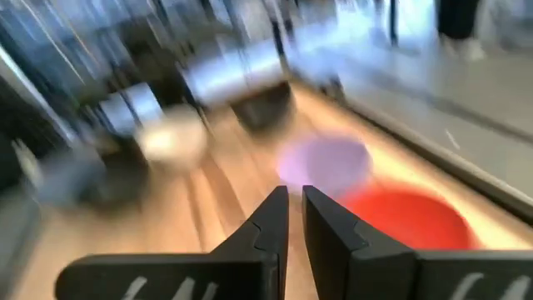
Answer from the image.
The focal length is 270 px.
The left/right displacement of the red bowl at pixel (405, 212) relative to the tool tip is seventeen centimetres to the right.
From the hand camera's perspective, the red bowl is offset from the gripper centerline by fifteen centimetres down.
